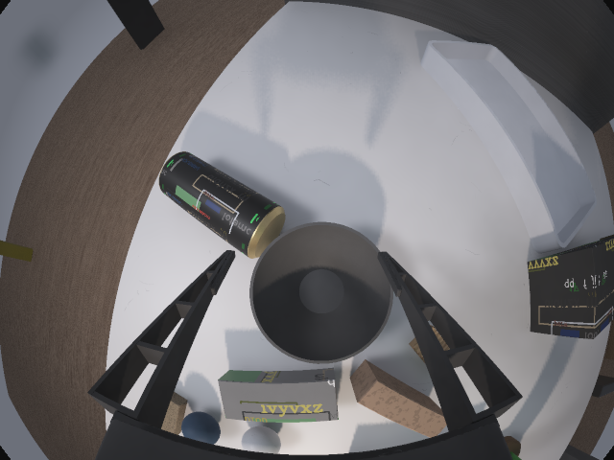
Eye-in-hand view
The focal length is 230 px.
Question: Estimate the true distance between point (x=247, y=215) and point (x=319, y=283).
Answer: ~9 cm

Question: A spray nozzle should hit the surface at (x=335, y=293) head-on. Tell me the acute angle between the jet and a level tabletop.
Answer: ~90°

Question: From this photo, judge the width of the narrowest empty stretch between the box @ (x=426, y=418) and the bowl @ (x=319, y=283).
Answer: ~3 cm

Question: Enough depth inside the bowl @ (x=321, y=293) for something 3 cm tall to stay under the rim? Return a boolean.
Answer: True

